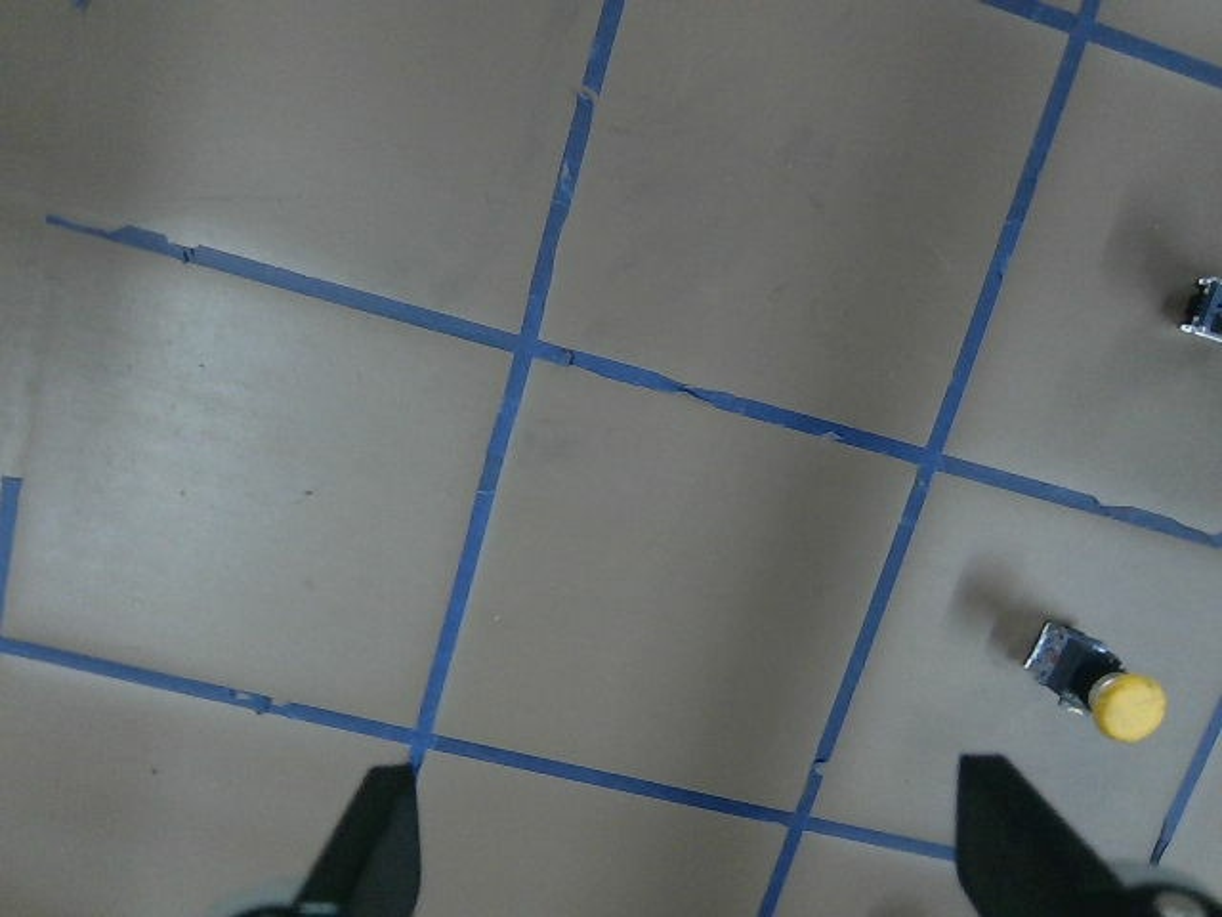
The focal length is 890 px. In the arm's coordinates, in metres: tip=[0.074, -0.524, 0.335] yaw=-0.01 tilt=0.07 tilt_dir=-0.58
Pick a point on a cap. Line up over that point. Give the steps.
Cap: pixel (1127, 702)
Spot straight below the gripper: (599, 472)
Error right in the picture ≈ 0.269 m
Error up in the picture ≈ -0.121 m
Picture right, in the arm's axes = (cos(yaw), sin(yaw)) = (cos(-0.01), sin(-0.01)) = (1.000, -0.010)
Picture up, in the arm's axes = (-sin(yaw), cos(yaw)) = (0.010, 1.000)
Move = error right * picture right + error up * picture up = 0.269 * (1.000, -0.010) + (-0.121) * (0.010, 1.000) = (0.268, -0.124) m
Goal = tip + move = (0.074, -0.524) + (0.268, -0.124) = (0.342, -0.648) m
Length of the move = sqrt(0.268^2 + (-0.124)^2) = 0.295 m
Lined up already (within 0.02 m)? 0.295 >= 0.02, so no
